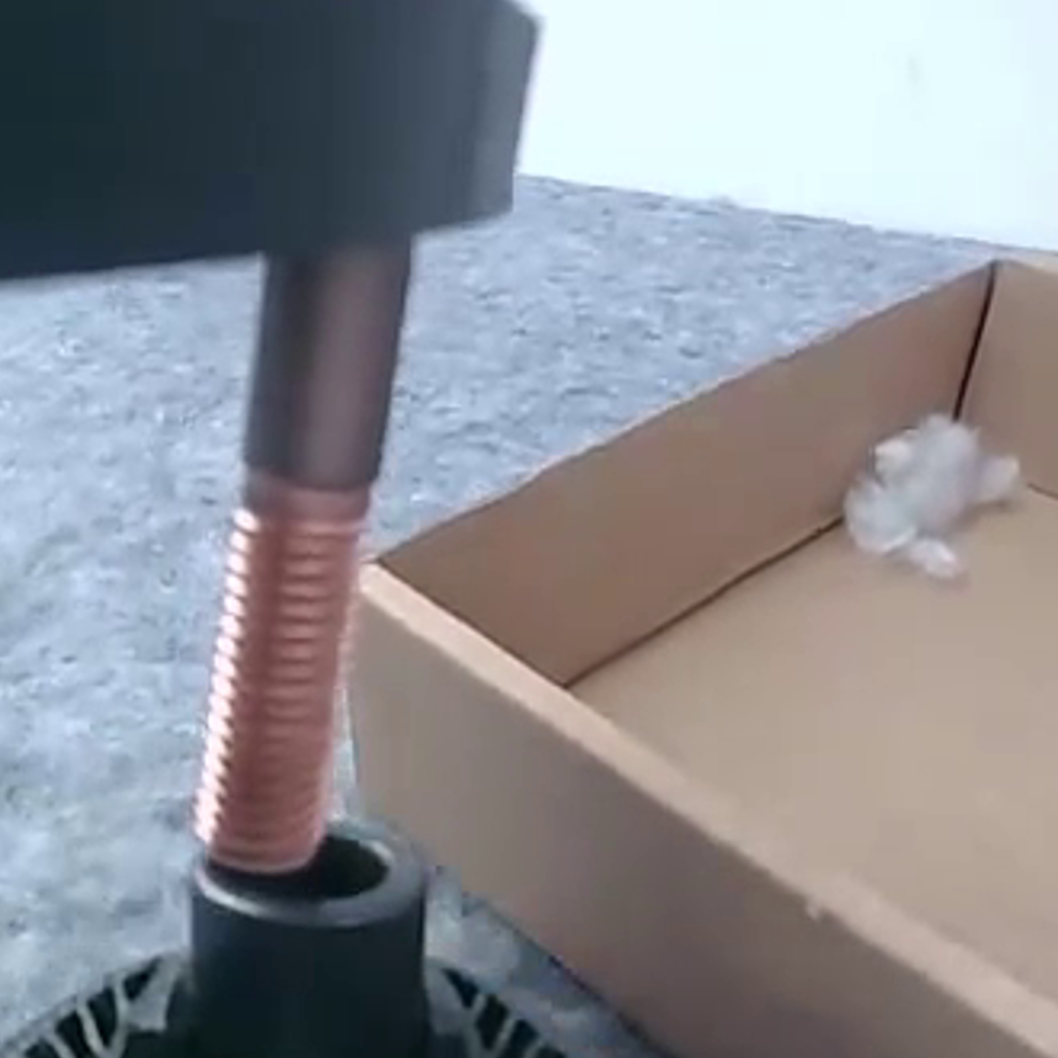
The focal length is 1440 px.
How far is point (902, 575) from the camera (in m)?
0.242
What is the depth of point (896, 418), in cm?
25.4
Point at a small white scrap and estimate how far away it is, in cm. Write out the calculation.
Location: (931, 476)
Edges: (871, 459), (964, 521)
Apparent size = √((964 - 871)² + (521 - 459)²) = 112 px
True size ≈ 1.9 cm
Distance from the camera = focal length × true size / apparent size = 1440 × 1.9 / 112 = 24.4 cm
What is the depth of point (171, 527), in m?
0.267
